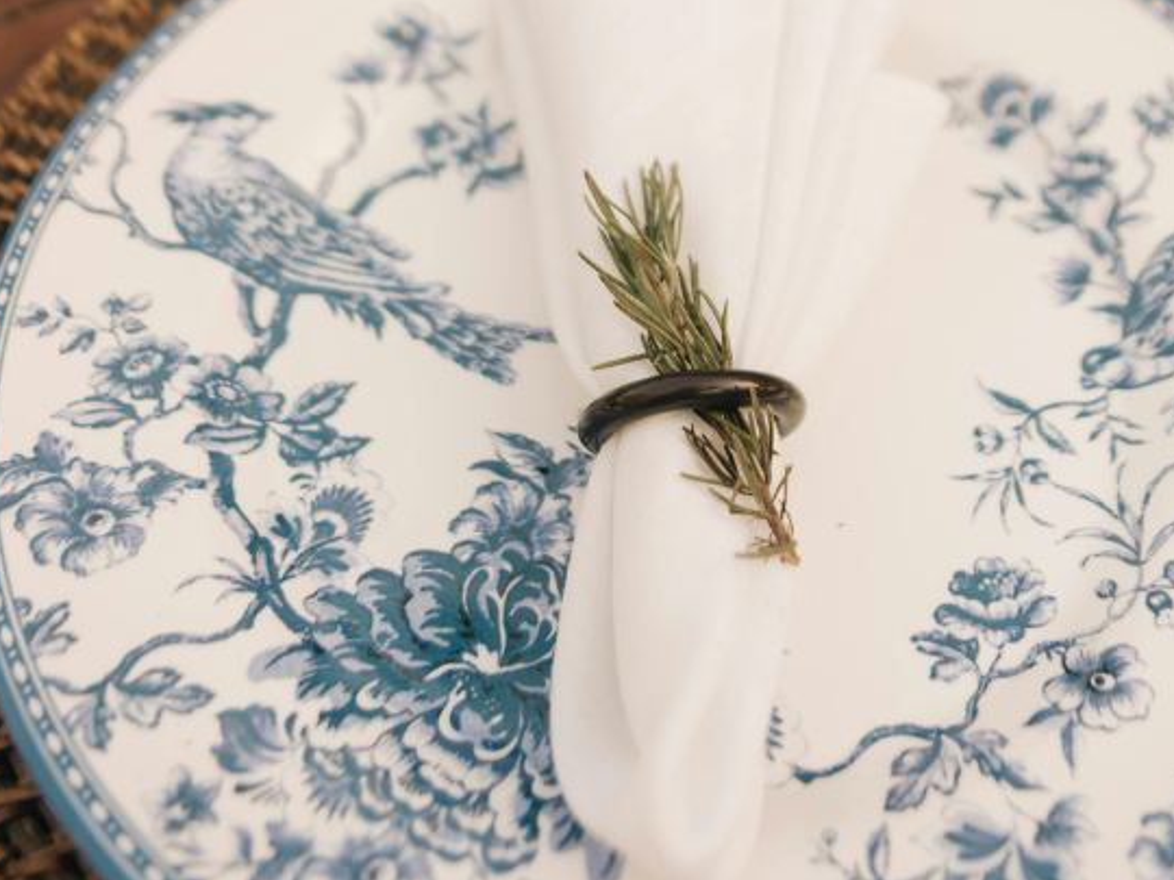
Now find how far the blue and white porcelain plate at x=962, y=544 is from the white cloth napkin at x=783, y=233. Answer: It's about 70 millimetres.
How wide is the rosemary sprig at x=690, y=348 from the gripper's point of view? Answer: Close to 25 millimetres.
